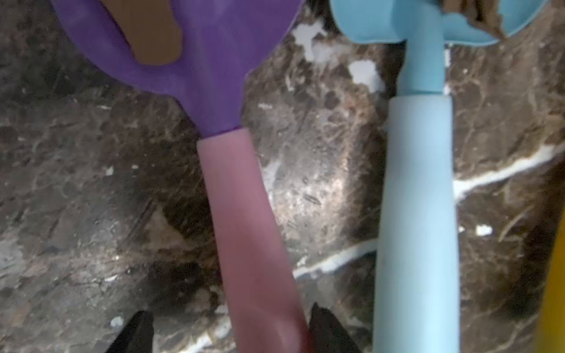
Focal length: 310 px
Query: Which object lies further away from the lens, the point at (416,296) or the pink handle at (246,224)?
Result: The point at (416,296).
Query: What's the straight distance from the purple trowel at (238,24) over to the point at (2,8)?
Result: 70 mm or so.
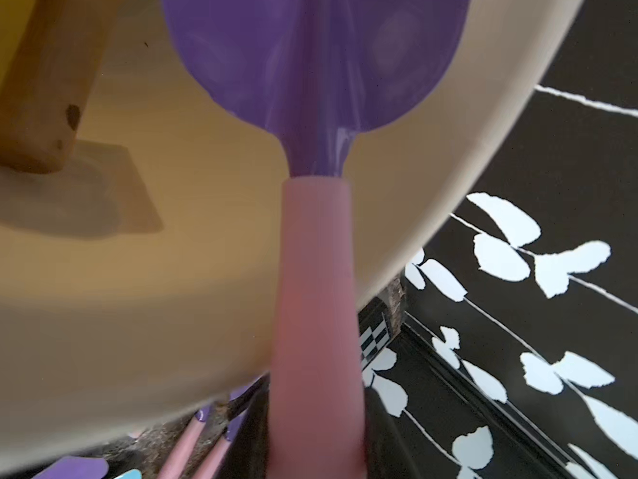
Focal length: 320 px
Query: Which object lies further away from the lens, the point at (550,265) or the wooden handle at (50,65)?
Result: The point at (550,265).
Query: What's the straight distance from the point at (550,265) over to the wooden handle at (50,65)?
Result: 479 mm or so.
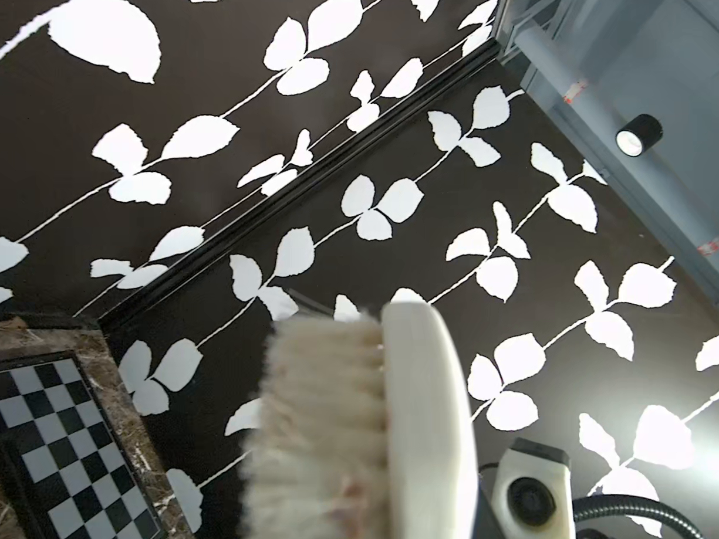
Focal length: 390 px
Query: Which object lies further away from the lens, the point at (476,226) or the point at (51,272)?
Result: The point at (476,226).
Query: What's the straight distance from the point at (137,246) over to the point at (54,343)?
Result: 174 mm or so.
